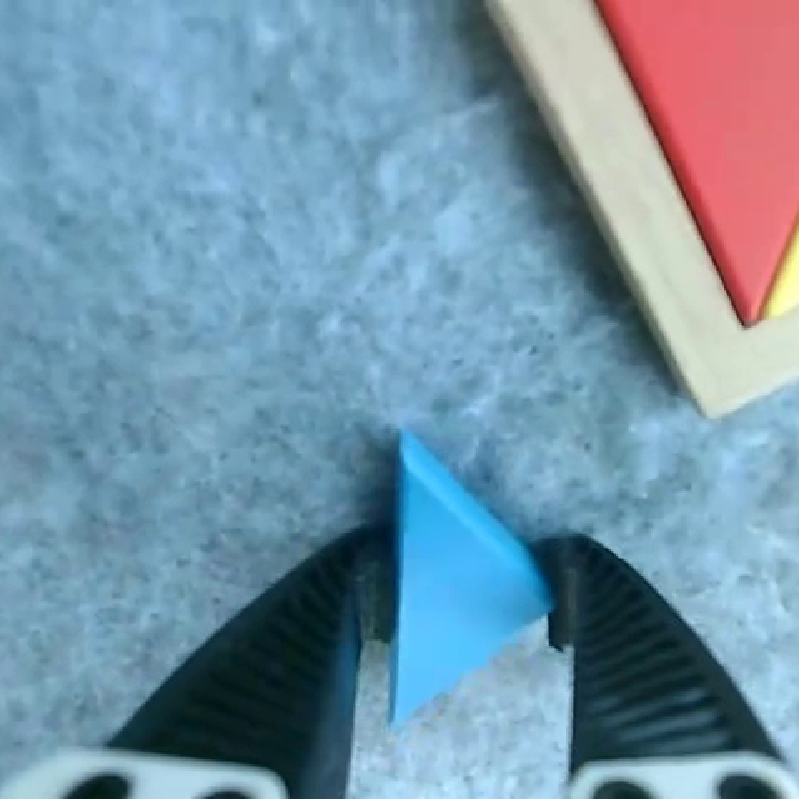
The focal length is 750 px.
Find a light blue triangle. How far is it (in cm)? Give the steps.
Position in the image: (475, 586)
Opposite edges: (398, 578), (546, 584)
Size in the image = sqrt((546 - 398)**2 + (584 - 578)**2) = 148 px
Real size ~ 2.2 cm
Depth = focal length * real size / size in the image = 750 * 2.2 / 148 = 11.1 cm
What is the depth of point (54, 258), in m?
0.10
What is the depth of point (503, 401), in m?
0.11
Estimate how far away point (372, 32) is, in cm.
9.0
